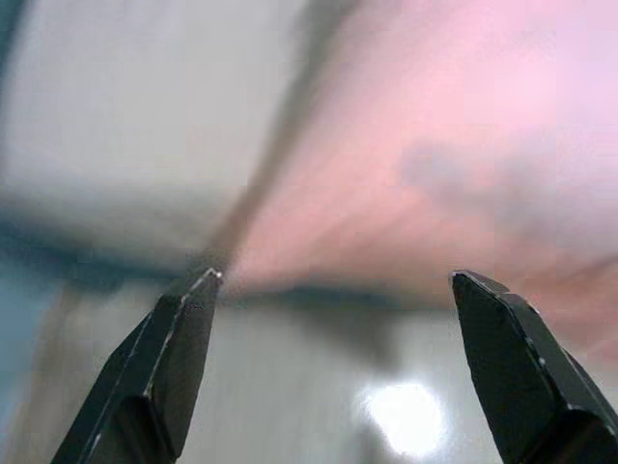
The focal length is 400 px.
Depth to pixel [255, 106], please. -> Roughly 43.4 cm.
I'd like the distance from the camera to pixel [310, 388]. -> Roughly 72.2 cm.
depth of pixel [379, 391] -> Roughly 72.5 cm.
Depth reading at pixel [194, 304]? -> Roughly 9.0 cm.
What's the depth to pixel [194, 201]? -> Roughly 41.9 cm.
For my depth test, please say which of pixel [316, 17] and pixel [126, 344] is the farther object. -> Pixel [316, 17].
